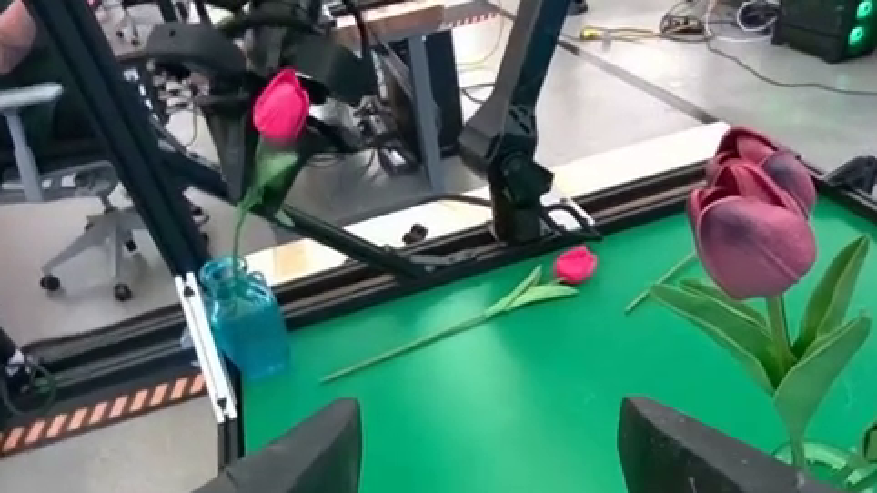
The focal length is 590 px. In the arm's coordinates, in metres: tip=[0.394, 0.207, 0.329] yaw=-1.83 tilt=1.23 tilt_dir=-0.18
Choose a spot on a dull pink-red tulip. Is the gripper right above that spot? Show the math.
Dull pink-red tulip: pixel (754, 235)
Going straight down, the gripper lands: below the image
Error right in the image ≈ 0.079 m
Error up in the image ≈ 0.079 m
Image right, in the arm's axes = (cos(yaw), sin(yaw)) = (cos(-1.83), sin(-1.83)) = (-0.256, -0.967)
Image up, in the arm's axes = (-sin(yaw), cos(yaw)) = (0.967, -0.256)
Move = error right × image right + error up × image up = 0.079 × (-0.256, -0.967) + 0.079 × (0.967, -0.256) = (0.056, -0.097) m
New position = tip + move = (0.394, 0.207) + (0.056, -0.097) = (0.450, 0.110) m
Distance to move = √(0.056² + (-0.097)²) = 0.112 m
Lined up (within 0.02 m)? 0.112 ≥ 0.02, so no
